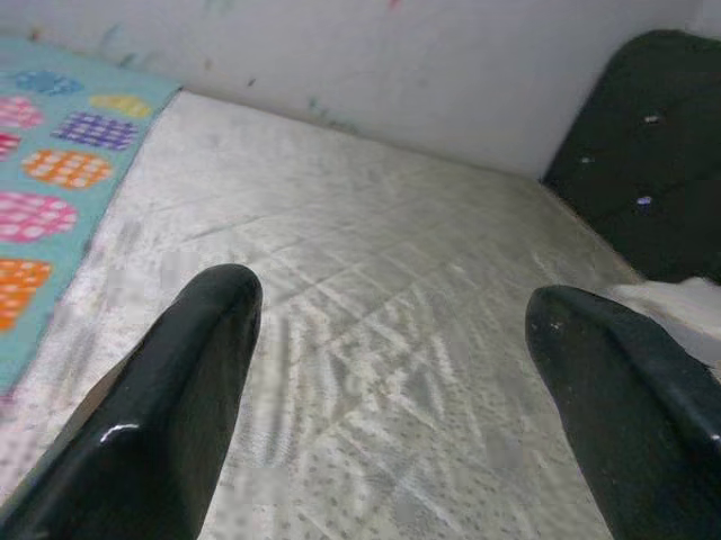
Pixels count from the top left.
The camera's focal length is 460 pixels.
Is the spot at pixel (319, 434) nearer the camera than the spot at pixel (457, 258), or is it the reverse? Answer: That's the spot at pixel (319, 434).
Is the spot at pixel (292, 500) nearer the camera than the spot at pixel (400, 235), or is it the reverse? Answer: That's the spot at pixel (292, 500).
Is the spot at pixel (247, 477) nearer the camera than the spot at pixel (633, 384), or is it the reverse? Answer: That's the spot at pixel (633, 384).
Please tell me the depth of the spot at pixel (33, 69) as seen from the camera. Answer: Roughly 100.3 cm.
